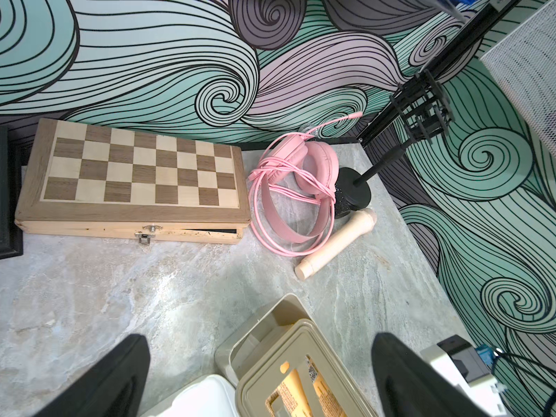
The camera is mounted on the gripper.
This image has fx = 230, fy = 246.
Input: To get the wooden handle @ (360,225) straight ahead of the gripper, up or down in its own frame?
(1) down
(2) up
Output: 1
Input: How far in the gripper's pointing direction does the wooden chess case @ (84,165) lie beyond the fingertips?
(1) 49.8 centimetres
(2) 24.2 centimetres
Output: 2
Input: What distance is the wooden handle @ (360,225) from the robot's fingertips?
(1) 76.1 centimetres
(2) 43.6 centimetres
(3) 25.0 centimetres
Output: 2
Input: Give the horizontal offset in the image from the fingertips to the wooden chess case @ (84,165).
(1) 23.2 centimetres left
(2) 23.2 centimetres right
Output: 1
